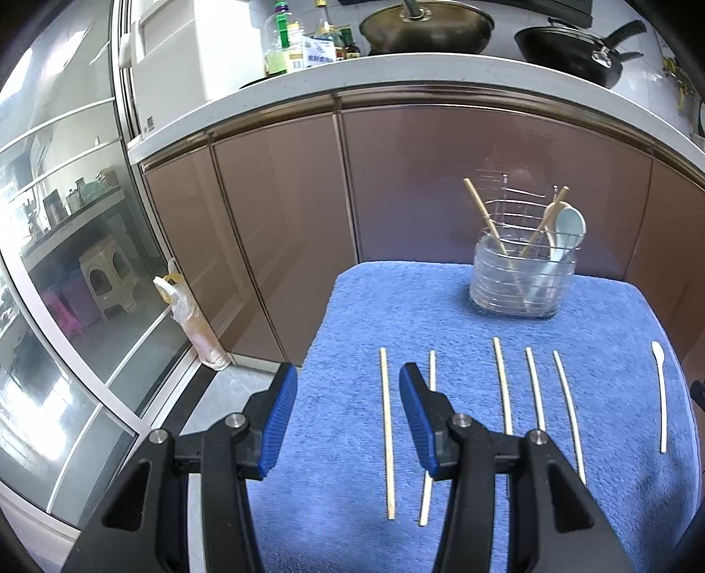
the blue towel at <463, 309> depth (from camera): 35.3 centimeters
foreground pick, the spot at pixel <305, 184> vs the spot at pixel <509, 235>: The spot at pixel <509, 235>
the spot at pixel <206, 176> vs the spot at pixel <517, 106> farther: The spot at pixel <206, 176>
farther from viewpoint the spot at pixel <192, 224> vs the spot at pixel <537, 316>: The spot at pixel <192, 224>
